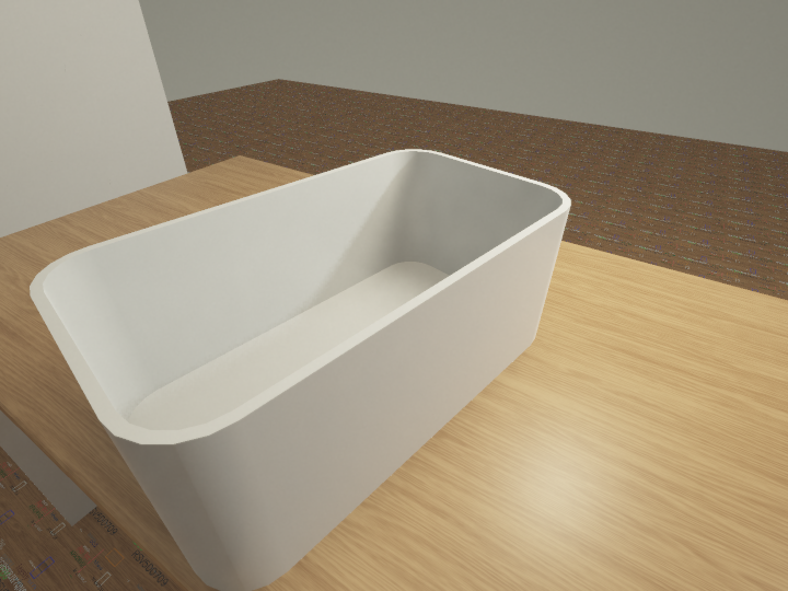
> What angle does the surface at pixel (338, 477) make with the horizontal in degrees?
90
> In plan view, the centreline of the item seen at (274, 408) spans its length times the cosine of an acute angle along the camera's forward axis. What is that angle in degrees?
44
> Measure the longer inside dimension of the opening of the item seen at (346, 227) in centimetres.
34
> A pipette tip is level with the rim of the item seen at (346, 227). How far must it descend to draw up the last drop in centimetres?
13
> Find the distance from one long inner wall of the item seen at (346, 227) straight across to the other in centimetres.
18
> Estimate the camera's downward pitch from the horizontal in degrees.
36
